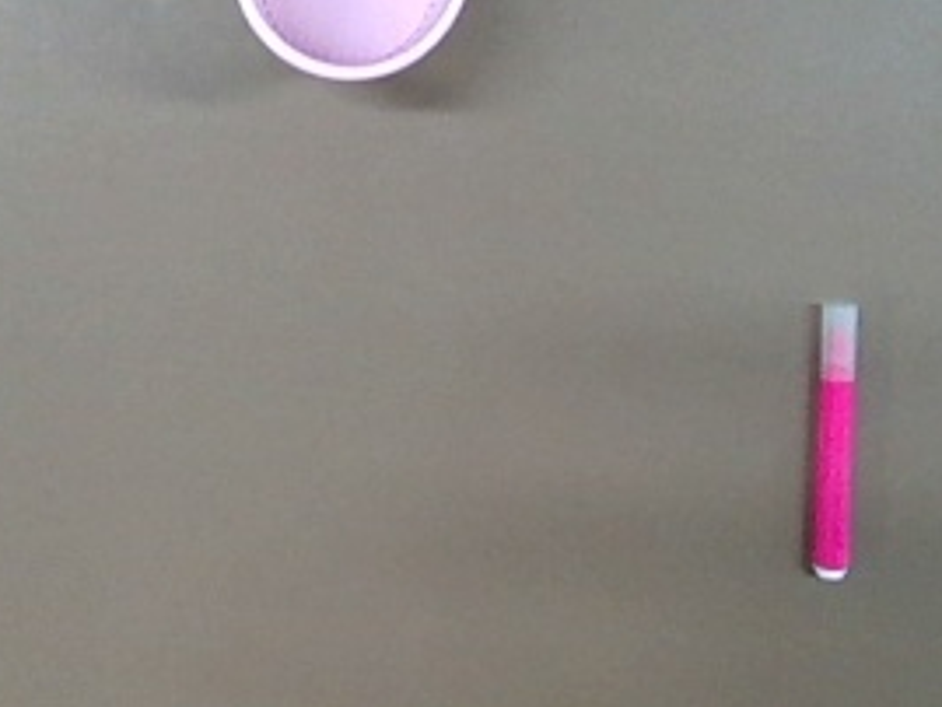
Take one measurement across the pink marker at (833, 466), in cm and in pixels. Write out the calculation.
Real size ≈ 13.2 cm
Endpoints: (829, 579), (840, 303)
Size in pixels = √((840 - 829)² + (579 - 303)²) = 276 px
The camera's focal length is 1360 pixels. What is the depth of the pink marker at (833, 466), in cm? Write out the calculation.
Distance = focal length × real size / size in pixels = 1360 × 13.2 / 276 = 65.0 cm
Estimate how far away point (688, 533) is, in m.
0.652
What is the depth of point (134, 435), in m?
0.651
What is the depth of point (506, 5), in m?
0.605
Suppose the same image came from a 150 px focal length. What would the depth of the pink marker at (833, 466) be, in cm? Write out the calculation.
Distance = focal length × real size / size in pixels = 150 × 13.2 / 276 = 7.2 cm
